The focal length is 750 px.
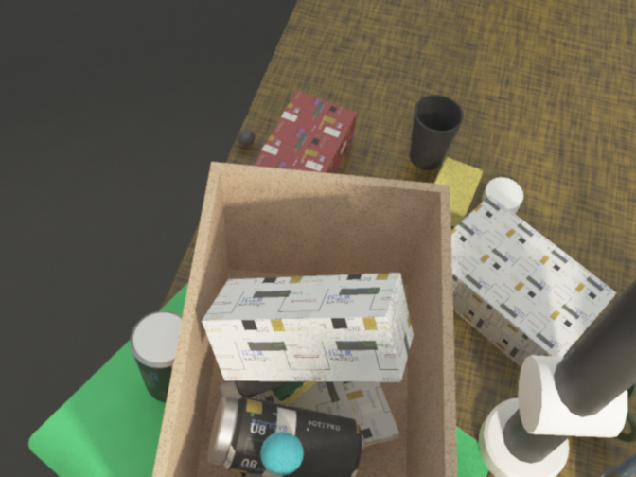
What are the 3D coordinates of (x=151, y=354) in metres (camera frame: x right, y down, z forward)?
(-0.175, 0.122, 0.792)

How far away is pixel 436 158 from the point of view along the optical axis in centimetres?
106.6

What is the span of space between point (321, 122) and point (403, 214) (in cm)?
26.4

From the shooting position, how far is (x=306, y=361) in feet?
2.26

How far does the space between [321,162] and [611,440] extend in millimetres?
511

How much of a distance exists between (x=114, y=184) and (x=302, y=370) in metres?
1.37

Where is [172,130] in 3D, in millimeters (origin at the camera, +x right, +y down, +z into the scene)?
(-396, -296, 2047)

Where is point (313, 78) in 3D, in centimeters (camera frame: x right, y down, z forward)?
(-0.7, -25.3, 117.7)

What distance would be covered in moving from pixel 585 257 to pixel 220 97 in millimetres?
1334

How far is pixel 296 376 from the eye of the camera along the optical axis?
0.70 metres

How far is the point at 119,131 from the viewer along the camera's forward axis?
2034 mm

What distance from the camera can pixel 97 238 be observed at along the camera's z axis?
1855 mm

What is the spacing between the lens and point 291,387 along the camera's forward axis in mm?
821

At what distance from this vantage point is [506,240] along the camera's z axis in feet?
3.12

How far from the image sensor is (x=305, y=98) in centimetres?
107.3

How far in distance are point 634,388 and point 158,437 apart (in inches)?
21.69

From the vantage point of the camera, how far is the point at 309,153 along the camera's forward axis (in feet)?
3.35
